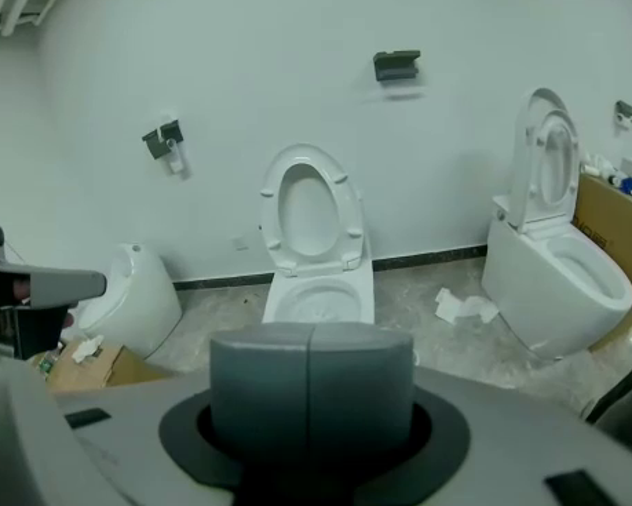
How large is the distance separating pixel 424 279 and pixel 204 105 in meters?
1.458

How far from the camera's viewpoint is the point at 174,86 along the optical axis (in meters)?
0.711

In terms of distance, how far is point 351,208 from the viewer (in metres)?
0.661

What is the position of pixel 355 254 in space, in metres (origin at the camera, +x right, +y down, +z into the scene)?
(0.140, 0.005, 0.720)

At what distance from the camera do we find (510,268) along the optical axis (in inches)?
27.13

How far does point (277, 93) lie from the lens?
0.741m

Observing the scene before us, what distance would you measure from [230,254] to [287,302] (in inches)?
28.91

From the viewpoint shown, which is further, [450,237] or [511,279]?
[450,237]

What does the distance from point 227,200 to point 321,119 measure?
2.097 feet

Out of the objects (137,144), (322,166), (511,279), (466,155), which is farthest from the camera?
(137,144)

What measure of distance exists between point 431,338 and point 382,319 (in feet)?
0.834

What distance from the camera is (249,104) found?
2.536 ft

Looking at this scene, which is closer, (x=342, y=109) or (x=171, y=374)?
(x=342, y=109)

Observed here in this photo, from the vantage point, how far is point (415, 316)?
94.2 cm

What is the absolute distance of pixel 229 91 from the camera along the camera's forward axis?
0.740m

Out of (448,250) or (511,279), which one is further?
(448,250)

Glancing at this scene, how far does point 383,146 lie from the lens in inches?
33.02

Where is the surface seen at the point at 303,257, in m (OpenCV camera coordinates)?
(-0.045, 0.015, 0.746)

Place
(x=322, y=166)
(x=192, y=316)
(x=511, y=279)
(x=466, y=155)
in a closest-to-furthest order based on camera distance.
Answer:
(x=322, y=166) < (x=511, y=279) < (x=466, y=155) < (x=192, y=316)

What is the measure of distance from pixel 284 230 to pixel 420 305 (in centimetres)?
77.7

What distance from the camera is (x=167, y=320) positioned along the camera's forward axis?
3.758 feet

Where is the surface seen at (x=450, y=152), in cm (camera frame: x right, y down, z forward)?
(62.8, -46.7, 80.5)

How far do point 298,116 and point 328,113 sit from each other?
131mm
